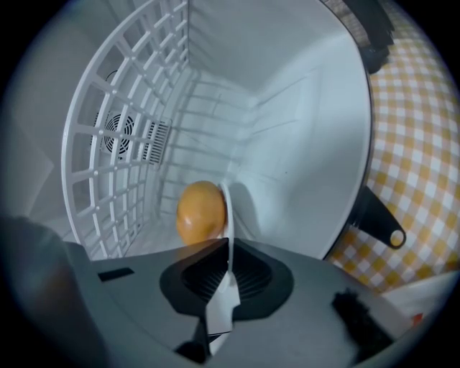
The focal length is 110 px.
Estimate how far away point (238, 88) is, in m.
0.182
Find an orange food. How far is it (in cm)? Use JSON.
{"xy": [200, 210], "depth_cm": 11.3}
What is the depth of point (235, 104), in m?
0.190
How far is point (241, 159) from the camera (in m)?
0.195
